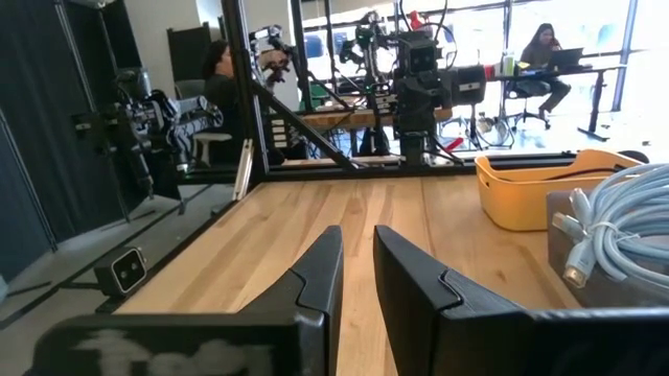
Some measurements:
depth of point [160, 253] Answer: Approx. 53.7 centimeters
does point [467, 289] sit further than 3 centimeters away from the lens Answer: Yes
If I'm looking through this camera, how far away is point [169, 177]? Answer: Approx. 88.6 centimeters
